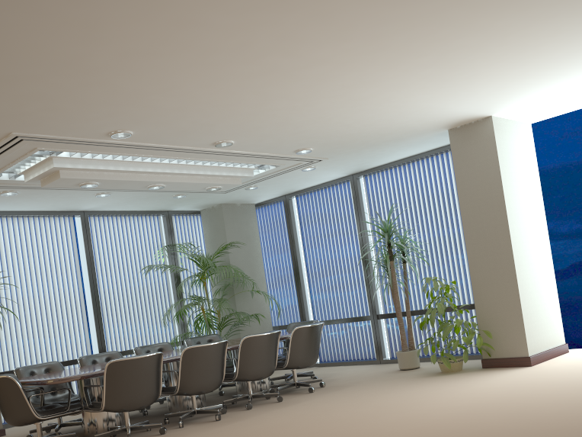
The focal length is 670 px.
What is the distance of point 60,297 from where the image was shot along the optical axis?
10.0m

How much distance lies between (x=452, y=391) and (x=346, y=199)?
477 centimetres

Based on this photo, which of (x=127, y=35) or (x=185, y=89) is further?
(x=185, y=89)

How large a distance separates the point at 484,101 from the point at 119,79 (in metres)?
4.16

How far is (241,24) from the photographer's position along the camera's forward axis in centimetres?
463

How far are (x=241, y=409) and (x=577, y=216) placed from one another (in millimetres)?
28316

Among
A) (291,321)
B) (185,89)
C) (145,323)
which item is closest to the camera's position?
(185,89)

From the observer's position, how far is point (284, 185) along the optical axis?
35.9 feet

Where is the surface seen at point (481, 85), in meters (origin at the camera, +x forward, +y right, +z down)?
(6.93, 1.90, -1.32)

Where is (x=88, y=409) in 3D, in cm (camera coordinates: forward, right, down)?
(671, -208, 196)

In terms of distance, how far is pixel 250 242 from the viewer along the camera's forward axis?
12.0 m

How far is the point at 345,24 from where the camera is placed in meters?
4.91

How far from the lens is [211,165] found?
8.71 m

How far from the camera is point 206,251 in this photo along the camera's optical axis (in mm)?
12246

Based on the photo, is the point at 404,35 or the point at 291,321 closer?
the point at 404,35

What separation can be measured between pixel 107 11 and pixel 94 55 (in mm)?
659

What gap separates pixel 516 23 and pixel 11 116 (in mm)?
4148

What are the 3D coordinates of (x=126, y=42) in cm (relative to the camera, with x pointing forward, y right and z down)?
(463, -111, -117)

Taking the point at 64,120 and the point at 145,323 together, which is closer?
the point at 64,120

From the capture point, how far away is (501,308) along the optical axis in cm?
818

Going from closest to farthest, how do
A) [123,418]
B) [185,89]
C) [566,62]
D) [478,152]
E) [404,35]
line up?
[404,35] < [185,89] < [566,62] < [123,418] < [478,152]

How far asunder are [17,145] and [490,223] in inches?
213

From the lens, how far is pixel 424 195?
10075 mm
